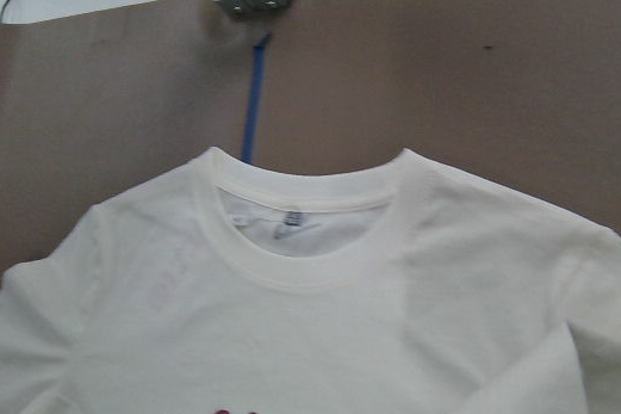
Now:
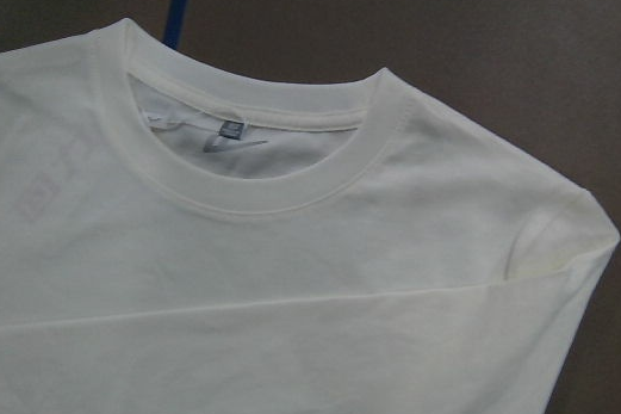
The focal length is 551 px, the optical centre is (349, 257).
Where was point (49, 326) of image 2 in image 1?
[172, 391]
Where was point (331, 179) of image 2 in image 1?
[375, 248]
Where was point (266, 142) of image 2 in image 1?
[320, 225]
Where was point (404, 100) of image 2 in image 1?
[429, 173]
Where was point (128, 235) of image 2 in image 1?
[224, 313]
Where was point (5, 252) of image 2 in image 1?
[141, 335]
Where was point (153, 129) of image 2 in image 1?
[237, 227]
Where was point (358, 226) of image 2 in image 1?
[400, 285]
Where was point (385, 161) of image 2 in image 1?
[418, 227]
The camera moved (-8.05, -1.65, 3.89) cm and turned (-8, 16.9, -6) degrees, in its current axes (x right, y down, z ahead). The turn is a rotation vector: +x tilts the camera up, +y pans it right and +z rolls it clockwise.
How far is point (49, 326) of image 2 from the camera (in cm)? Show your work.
In image 1: (172, 391)
Lens distortion: small
Corrected for the turn = (172, 391) rotated by (8, -16.9, 6) degrees = (-37, 295)
Shift in x = -37 − 49 = -86 px
Pixels from centre = -37 − 349 = -386 px
Depth = (focal length × move right − pixels from centre × move ahead) / shift = (551 × (-8.05) − (-386) × 3.89) / (-86) = (-4435.55 − (-1501.54)) / (-86) = -2934.01 / (-86) = 34.1 cm
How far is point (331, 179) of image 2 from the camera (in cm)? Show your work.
In image 1: (375, 248)
Lens distortion: small
Corrected for the turn = (375, 248) rotated by (8, -16.9, 6) degrees = (214, 163)
Shift in x = 214 − 331 = -117 px
Pixels from centre = 214 − 349 = -135 px
Depth = (focal length × move right − pixels from centre × move ahead) / shift = (551 × (-8.05) − (-135) × 3.89) / (-117) = (-4435.55 − (-525.15)) / (-117) = -3910.4 / (-117) = 33.4 cm
